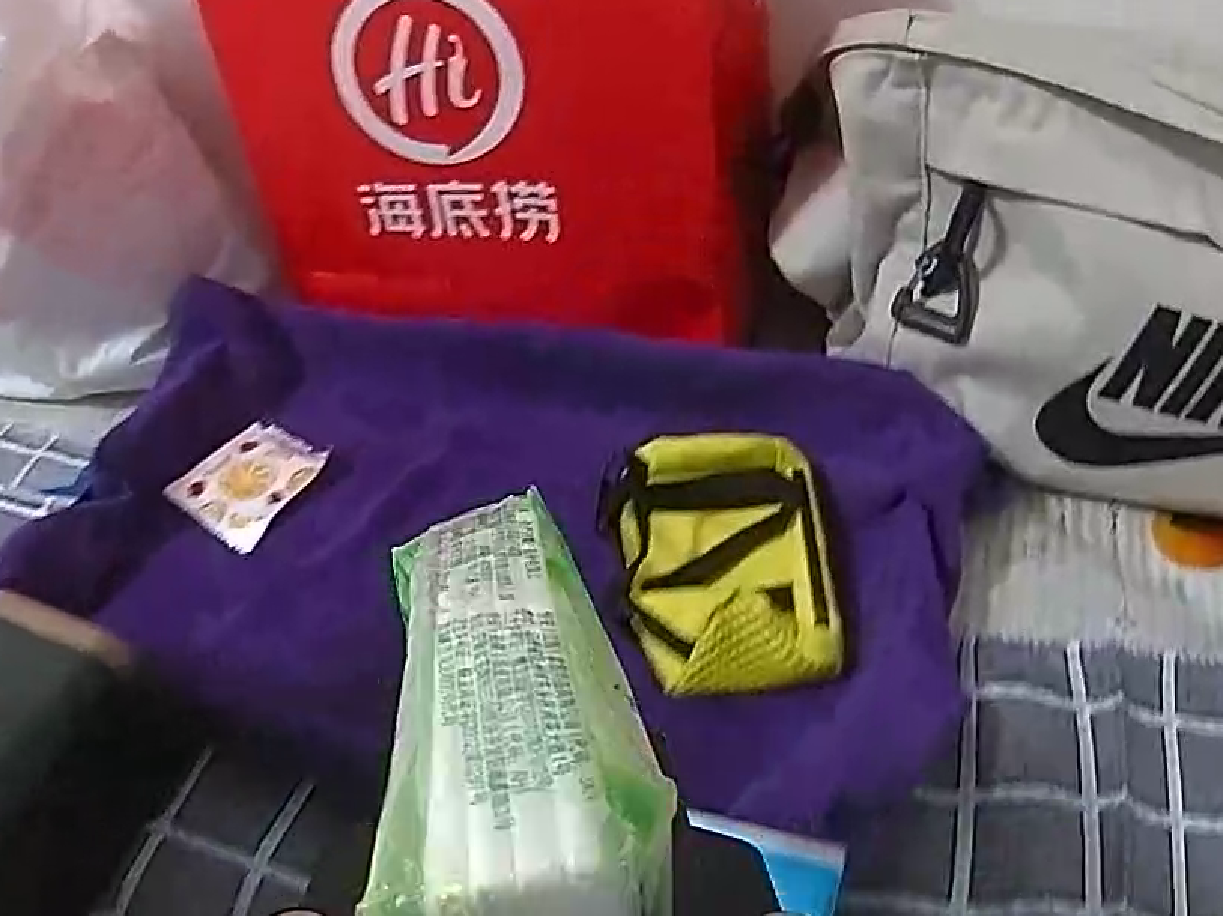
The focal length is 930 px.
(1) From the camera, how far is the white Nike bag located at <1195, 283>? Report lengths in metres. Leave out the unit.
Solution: 0.264
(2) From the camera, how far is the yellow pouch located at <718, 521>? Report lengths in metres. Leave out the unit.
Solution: 0.329
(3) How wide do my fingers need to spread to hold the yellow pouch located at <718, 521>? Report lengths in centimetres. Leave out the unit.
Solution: 7.2
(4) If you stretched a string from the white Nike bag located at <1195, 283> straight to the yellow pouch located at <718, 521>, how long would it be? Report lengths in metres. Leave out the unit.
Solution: 0.202
